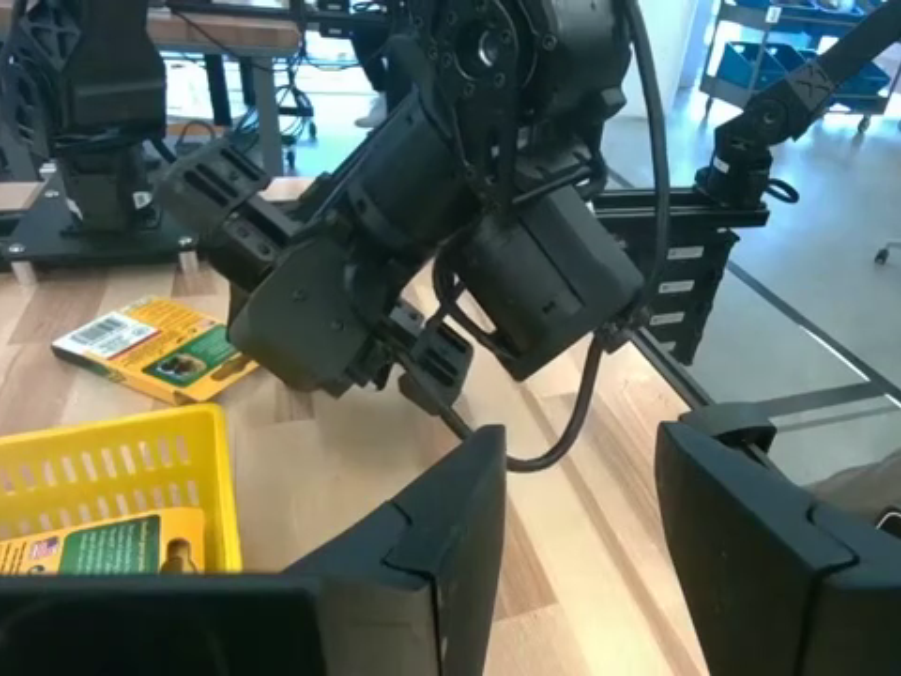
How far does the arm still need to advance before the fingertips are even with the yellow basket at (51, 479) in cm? 12.0cm
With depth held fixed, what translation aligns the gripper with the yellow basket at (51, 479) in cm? Left by 21.3cm, down by 8.4cm
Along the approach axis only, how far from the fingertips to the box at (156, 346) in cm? 25.7cm
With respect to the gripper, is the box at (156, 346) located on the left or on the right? Left
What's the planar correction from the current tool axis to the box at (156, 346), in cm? Left by 24.7cm, down by 7.5cm
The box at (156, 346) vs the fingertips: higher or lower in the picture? Higher
